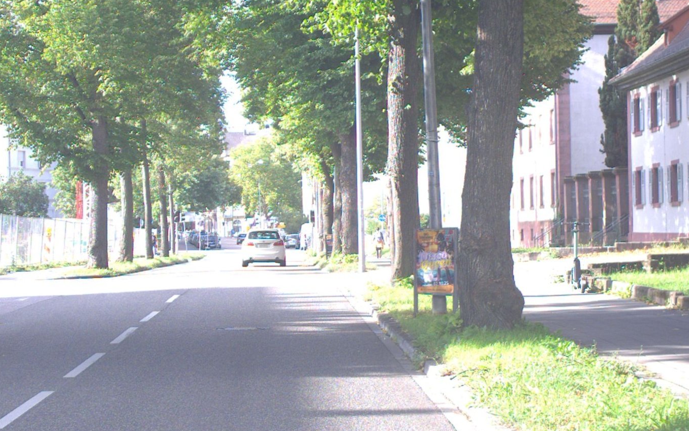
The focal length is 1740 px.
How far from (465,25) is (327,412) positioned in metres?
16.1

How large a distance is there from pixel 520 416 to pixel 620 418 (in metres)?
0.71

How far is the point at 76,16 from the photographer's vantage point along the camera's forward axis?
51749 mm

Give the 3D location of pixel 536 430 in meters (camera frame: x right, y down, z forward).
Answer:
(1.26, 1.40, 11.48)

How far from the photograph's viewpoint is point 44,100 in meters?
57.4

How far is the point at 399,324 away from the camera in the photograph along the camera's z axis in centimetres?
2411

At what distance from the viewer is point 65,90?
56.5 m

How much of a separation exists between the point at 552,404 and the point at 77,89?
4524 centimetres

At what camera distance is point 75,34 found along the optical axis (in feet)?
169

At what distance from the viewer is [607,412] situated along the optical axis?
38.8ft

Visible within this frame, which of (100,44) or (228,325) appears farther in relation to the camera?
(100,44)

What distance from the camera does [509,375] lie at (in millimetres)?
14761

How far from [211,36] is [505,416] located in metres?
55.7

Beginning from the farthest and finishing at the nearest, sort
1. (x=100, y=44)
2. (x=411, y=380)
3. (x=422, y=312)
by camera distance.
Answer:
1. (x=100, y=44)
2. (x=422, y=312)
3. (x=411, y=380)

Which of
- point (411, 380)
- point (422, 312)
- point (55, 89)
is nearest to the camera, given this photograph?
point (411, 380)

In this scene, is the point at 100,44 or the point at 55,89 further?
the point at 55,89

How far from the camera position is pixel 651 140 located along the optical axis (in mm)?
71318

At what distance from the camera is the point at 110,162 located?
191 ft

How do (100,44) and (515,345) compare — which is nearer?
(515,345)

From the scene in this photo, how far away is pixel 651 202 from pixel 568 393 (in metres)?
59.4

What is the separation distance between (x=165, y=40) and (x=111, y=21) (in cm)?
483

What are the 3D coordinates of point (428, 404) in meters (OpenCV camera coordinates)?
(0.69, 1.55, 14.33)

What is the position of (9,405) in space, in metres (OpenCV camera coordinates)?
(-2.82, 1.59, 14.60)
